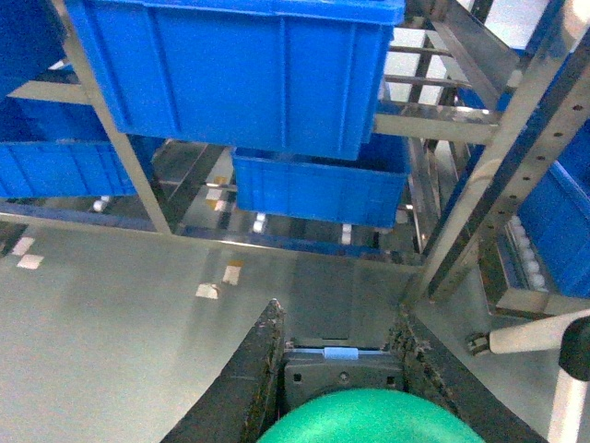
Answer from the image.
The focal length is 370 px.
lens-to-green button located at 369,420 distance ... 6 cm
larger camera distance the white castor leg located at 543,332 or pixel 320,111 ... The white castor leg located at 543,332
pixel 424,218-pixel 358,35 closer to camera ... Pixel 358,35
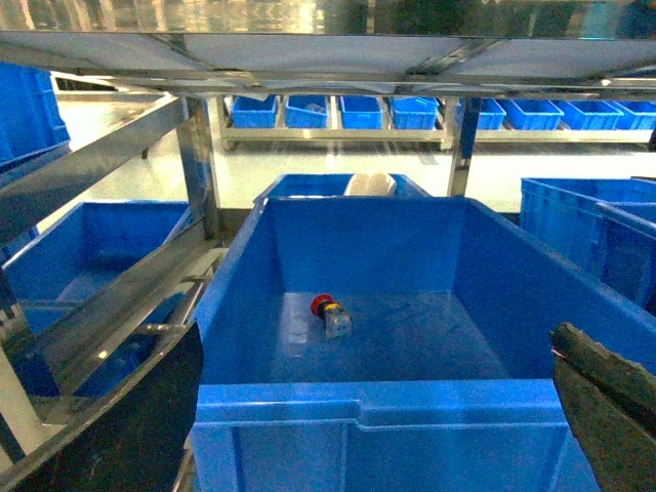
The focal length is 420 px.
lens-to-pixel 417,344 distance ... 58 cm
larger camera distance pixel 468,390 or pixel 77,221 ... Pixel 77,221
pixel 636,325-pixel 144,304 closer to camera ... Pixel 636,325
